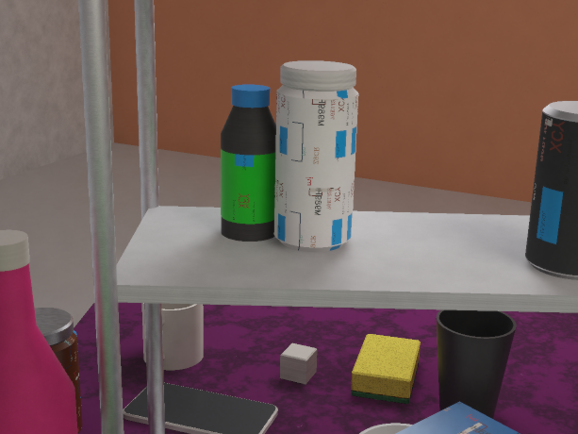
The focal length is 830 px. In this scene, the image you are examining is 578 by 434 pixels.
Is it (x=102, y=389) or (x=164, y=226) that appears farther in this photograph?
(x=164, y=226)

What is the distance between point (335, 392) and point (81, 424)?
0.280m

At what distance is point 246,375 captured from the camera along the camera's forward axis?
3.214 feet

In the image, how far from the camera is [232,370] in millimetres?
992

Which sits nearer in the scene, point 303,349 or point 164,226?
point 164,226

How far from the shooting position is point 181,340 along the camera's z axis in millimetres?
980

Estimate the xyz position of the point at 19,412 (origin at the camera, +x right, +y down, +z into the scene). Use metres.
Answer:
(-0.173, 0.126, 0.539)

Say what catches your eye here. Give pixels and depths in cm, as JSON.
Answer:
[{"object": "bottle", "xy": [248, 166], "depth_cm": 64.6}, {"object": "cube", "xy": [298, 363], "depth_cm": 95.7}, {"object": "cup", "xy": [472, 357], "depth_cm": 84.7}]

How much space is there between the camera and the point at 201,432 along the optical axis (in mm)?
856

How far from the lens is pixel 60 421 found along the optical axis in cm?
55.8

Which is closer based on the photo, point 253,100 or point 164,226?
point 253,100

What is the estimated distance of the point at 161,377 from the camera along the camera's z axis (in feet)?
2.622

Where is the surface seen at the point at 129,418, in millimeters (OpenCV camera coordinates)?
(-168, 212, 882)

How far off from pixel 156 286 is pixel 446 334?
0.386 metres

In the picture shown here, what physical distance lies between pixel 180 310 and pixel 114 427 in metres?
0.366

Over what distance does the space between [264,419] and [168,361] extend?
165 mm

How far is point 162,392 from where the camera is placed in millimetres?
805

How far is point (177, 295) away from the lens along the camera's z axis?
57.9 cm
